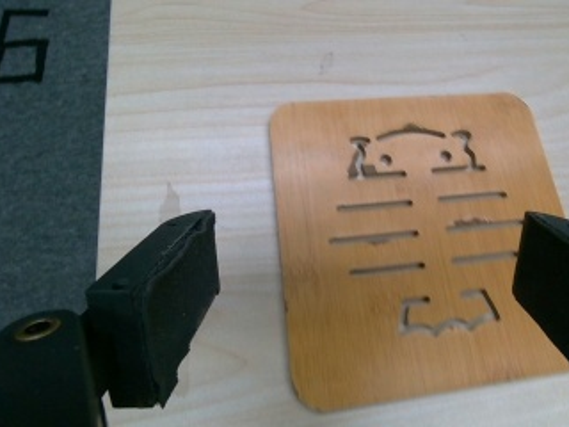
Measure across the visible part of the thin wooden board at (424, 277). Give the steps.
Physical size: about 14.3 cm
Endpoints: (409, 99), (434, 391)
Size in pixels = sqrt((434 - 409)^2 + (391 - 99)^2) = 293 px
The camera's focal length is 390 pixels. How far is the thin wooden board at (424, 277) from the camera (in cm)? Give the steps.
Depth = focal length * physical size / size in pixels = 390 * 14.3 / 293 = 19.0 cm
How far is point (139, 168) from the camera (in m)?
0.179
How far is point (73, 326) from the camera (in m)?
0.064
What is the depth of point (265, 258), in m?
0.172
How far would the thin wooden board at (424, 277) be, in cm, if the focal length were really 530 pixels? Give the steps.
Depth = focal length * physical size / size in pixels = 530 * 14.3 / 293 = 25.9 cm
